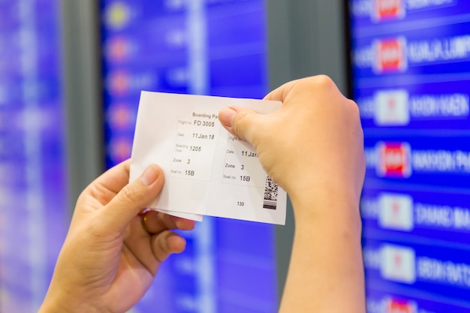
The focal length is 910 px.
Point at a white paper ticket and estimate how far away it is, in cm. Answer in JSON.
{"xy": [203, 159], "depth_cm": 83.1}
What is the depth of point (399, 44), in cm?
90.9
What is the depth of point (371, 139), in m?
0.942
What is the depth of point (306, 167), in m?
0.708
